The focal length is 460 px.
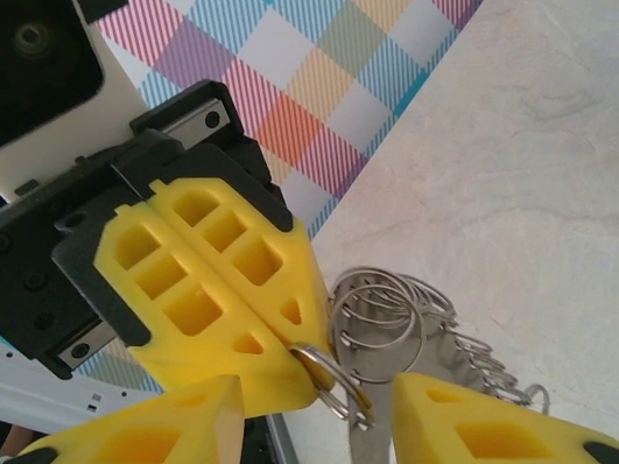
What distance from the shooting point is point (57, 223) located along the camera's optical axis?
123mm

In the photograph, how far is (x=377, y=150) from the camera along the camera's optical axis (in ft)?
2.347

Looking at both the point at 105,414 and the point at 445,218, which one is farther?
the point at 445,218

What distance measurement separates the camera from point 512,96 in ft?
1.704

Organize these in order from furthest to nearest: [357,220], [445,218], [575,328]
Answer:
[357,220] → [445,218] → [575,328]

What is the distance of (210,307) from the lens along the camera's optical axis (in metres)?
0.108

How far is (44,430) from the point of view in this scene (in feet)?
1.332

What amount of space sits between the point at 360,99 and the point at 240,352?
0.704 m

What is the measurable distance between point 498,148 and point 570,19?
0.173 m

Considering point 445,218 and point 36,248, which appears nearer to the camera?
point 36,248

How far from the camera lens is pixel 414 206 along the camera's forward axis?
0.563 m

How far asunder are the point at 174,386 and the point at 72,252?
43mm

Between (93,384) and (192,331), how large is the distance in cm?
39.8

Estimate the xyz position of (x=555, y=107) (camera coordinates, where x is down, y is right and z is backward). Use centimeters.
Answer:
(-12.5, 24.8, -45.6)

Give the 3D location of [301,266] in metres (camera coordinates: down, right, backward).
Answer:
(0.008, -0.002, -0.111)

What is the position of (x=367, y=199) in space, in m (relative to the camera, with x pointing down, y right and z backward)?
(-0.046, 0.084, -0.662)

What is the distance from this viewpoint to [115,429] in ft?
0.233

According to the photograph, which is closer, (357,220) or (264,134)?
(357,220)

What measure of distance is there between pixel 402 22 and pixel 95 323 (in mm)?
721

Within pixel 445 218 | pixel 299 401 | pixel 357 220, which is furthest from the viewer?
pixel 357 220

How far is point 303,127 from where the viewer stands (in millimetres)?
739

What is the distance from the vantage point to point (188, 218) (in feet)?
0.398
